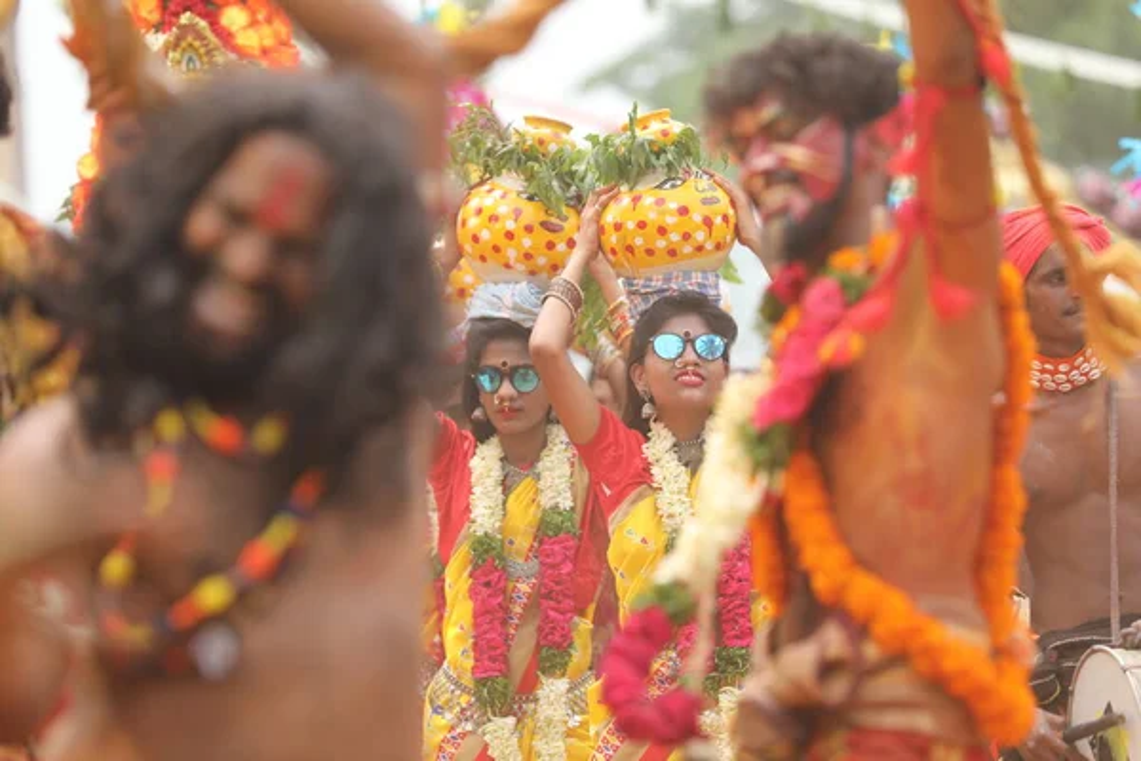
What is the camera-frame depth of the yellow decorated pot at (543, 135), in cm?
1238.7
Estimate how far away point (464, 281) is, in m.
13.482
